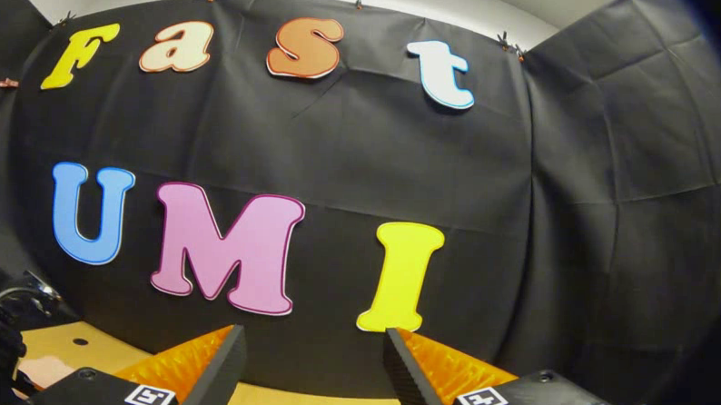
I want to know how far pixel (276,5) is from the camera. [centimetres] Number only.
69.3

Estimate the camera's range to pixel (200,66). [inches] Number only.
24.0

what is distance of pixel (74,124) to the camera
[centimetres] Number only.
48.6

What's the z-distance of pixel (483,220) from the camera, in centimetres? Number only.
68.6

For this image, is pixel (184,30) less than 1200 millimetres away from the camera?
yes

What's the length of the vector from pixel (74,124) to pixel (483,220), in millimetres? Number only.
1165

